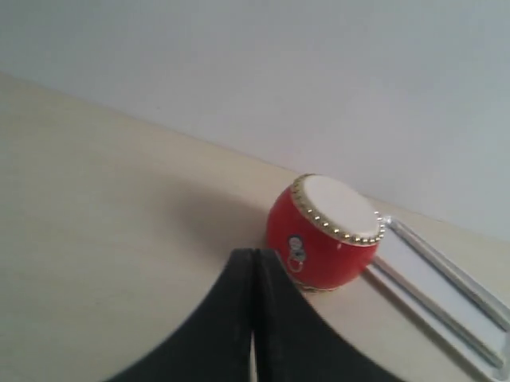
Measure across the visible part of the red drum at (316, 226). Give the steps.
Actual size ≈ 13.3 cm
Opposite edges: (282, 192), (361, 271)
Size in the image = √((361 − 282)² + (271 − 192)²) = 112 px
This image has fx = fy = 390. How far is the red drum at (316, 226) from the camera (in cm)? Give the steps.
Depth = focal length × actual size / size in the image = 390 × 13.3 / 112 = 46.3 cm
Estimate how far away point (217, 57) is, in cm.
60.6
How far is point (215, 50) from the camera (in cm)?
60.0
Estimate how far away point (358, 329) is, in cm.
48.0
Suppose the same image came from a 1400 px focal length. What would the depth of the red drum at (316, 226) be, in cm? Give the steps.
Depth = focal length × actual size / size in the image = 1400 × 13.3 / 112 = 166.2 cm
